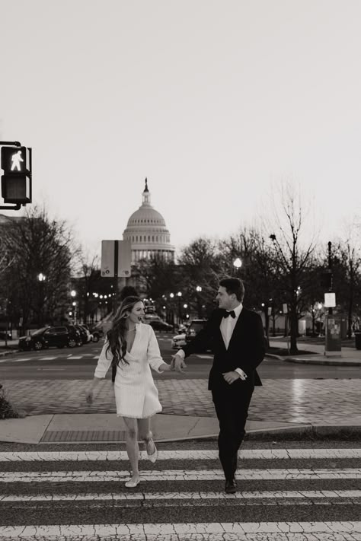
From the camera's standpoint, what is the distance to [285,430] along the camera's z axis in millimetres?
9477

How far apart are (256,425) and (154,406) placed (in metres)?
3.40

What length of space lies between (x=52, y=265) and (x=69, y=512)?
56744mm

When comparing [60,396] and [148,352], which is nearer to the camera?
[148,352]

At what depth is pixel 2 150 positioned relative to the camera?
13.1 metres

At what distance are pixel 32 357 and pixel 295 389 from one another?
21896mm

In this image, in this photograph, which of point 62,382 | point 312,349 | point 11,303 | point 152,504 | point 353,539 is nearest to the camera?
point 353,539

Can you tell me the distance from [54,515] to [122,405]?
1201 mm

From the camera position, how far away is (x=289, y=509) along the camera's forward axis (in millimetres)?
6055

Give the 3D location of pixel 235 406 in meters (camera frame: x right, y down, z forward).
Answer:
(0.48, 1.18, 6.66)

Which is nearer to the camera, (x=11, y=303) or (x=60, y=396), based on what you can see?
(x=60, y=396)

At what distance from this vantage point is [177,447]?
898 cm

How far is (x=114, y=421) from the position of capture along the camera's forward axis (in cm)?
1052

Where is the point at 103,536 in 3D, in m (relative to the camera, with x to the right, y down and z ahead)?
(-0.53, 1.84, 5.32)

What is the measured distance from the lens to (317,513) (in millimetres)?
5926

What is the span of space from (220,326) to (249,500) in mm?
1490

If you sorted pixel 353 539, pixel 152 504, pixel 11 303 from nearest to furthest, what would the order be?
pixel 353 539
pixel 152 504
pixel 11 303

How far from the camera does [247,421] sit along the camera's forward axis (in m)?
10.4

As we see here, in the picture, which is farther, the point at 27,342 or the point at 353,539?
the point at 27,342

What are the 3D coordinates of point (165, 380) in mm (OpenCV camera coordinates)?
(-357, 2653, 18469)

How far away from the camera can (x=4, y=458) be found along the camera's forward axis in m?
8.27

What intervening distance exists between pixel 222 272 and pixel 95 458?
54.9 m

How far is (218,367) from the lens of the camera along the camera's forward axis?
264 inches
